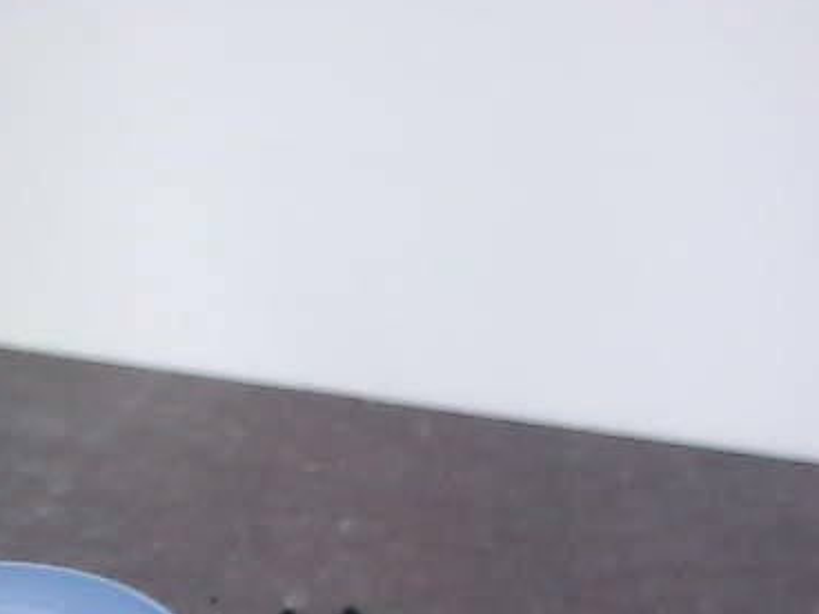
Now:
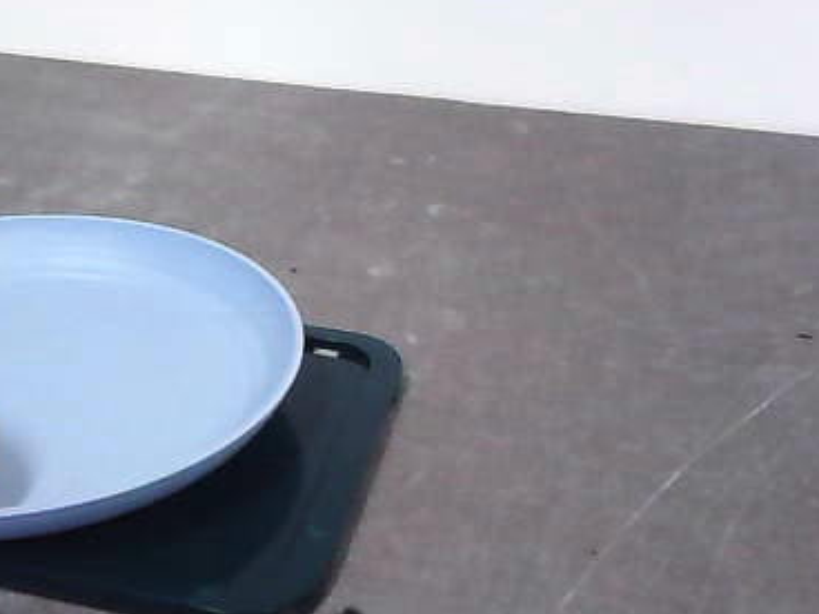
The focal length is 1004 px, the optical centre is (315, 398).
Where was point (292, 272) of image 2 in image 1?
[213, 604]
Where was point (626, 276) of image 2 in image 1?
[522, 607]
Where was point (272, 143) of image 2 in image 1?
[192, 447]
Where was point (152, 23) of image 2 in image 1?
[80, 317]
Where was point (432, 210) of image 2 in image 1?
[343, 526]
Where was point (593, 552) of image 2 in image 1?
out of view
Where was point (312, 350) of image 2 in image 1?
out of view
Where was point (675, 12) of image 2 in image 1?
[556, 334]
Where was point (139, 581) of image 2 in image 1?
out of view
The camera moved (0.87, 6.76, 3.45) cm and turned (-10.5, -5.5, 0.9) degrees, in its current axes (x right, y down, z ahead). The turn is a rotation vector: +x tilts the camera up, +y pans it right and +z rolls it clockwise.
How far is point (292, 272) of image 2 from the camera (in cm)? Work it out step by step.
Match in image 1: (213, 604)
Lens distortion: small
Corrected for the turn = (213, 604) rotated by (10.5, 5.5, -0.9) degrees = (313, 417)
Shift in y = 417 - 272 = 145 px
Pixels from centre = 417 - 398 = 19 px
Depth = (focal length × move down - pixels from centre × move ahead) / shift = (1004 × 6.76 - 19 × 3.45) / 145 = (6787.04 - 65.55) / 145 = 6721.49 / 145 = 46.4 cm
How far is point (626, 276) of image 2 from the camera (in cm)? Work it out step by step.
Match in image 1: (522, 607)
Lens distortion: small
Corrected for the turn = (522, 607) rotated by (10.5, 5.5, -0.9) degrees = (621, 419)
Shift in y = 419 - 276 = 143 px
Pixels from centre = 419 - 398 = 21 px
Depth = (focal length × move down - pixels from centre × move ahead) / shift = (1004 × 6.76 - 21 × 3.45) / 143 = (6787.04 - 72.45) / 143 = 6714.59 / 143 = 47.0 cm
